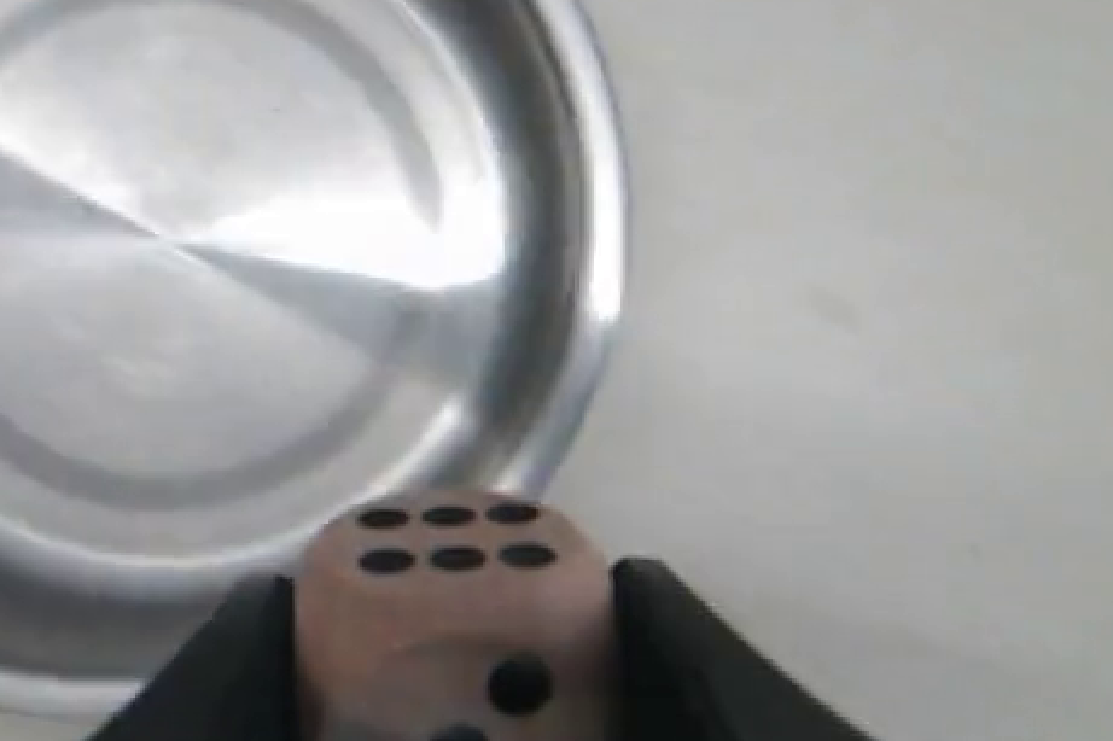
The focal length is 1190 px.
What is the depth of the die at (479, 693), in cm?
10.3
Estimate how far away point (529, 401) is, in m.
0.219
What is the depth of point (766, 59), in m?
0.252
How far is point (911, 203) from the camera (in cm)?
25.4
